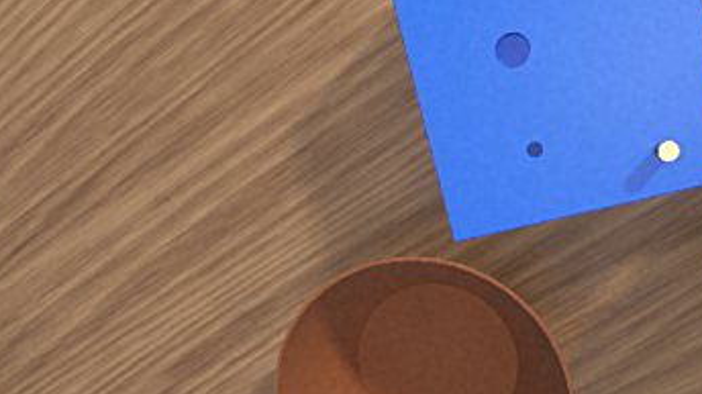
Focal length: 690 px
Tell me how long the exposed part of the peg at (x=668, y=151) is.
around 0.01 metres
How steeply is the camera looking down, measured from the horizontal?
around 74 degrees
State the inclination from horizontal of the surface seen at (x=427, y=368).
around 0 degrees
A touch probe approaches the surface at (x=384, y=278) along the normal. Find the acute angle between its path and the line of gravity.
around 67 degrees
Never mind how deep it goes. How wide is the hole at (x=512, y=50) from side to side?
around 0.01 metres
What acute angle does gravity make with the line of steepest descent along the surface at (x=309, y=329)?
around 18 degrees
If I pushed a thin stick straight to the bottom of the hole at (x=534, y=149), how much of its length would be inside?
around 0.01 metres
